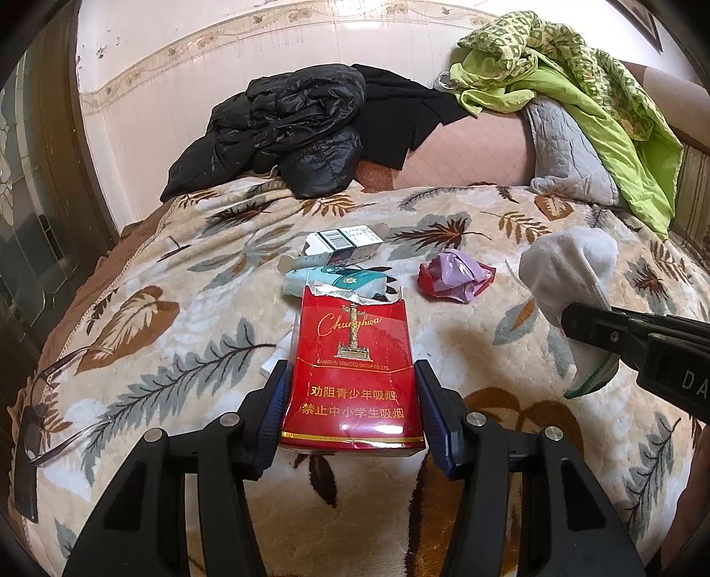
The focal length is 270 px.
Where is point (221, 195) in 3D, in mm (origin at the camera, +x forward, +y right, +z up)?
(488, -272, 205)

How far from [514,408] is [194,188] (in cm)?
67.9

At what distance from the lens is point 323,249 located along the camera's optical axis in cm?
25.9

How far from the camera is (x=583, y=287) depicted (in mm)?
103

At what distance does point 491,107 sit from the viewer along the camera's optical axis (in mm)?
516

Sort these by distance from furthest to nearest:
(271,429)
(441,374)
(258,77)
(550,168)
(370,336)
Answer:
(258,77) > (550,168) > (441,374) > (370,336) > (271,429)

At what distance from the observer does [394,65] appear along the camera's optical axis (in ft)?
2.029

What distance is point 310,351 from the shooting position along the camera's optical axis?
11.2cm

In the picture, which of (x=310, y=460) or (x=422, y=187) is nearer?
(x=310, y=460)

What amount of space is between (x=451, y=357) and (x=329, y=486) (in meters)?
0.131

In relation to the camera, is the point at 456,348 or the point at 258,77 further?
the point at 258,77

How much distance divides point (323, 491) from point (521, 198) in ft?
1.954

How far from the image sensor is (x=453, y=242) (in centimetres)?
34.1

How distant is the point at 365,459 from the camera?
0.143m

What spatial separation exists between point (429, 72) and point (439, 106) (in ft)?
0.955

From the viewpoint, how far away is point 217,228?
1.367ft

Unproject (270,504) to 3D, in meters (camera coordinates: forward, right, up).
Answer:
(0.119, -0.048, -0.121)

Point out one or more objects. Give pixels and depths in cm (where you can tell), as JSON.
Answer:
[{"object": "barcode", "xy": [341, 244], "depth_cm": 27.1}, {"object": "teal tissue pack", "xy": [337, 279]}, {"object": "torn-open red cigarette pack", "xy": [352, 363], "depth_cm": 11.5}, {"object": "black jacket", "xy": [284, 129], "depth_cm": 46.3}]
